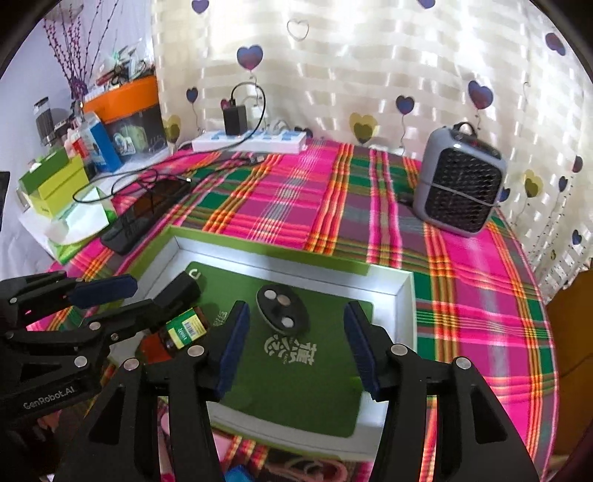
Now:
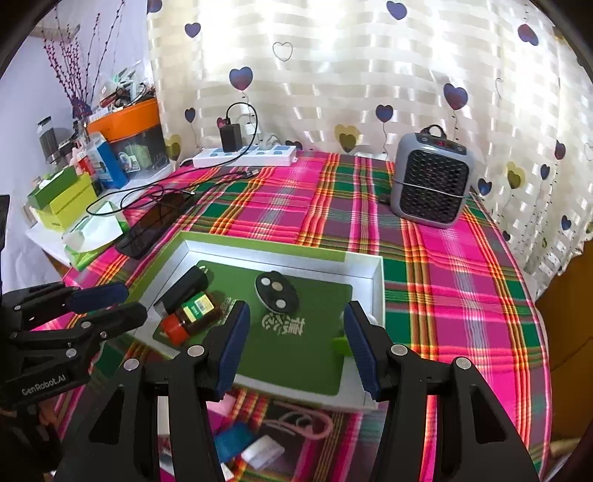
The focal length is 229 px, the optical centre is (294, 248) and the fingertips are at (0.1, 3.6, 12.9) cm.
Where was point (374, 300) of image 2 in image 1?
[399, 321]
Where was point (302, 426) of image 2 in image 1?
[311, 473]
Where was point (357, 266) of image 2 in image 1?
[378, 279]
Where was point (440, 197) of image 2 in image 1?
[470, 203]
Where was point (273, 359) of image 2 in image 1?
[277, 393]
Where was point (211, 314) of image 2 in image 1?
[201, 338]
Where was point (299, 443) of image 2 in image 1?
out of view
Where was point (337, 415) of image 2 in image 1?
[349, 463]
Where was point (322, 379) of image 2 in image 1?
[335, 419]
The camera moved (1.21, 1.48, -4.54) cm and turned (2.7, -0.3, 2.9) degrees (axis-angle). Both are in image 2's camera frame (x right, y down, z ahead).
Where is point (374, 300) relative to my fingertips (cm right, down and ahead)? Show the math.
Same point in image 1: (399, 321)
Lens distortion: too large to triangulate
Estimated depth ~ 20.8 cm
Right of the camera ~ 7.8 cm
Down from the camera ~ 5.0 cm
Offset = (right, down, depth) - fingertips = (7.8, 5.0, 20.8) - (0.1, 3.6, 12.9) = (7.7, 1.4, 7.9) cm
Between the fingers? no
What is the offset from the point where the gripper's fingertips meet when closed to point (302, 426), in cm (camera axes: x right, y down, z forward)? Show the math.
Same point in image 1: (311, 473)
Lens distortion: too large to triangulate
Estimated depth ~ 12.6 cm
Right of the camera ~ 0.6 cm
Down from the camera ~ 12.6 cm
Offset = (right, down, depth) - fingertips = (0.6, 12.6, 12.6) - (0.1, 3.6, 12.9) = (0.5, 9.0, -0.3) cm
Between the fingers? no
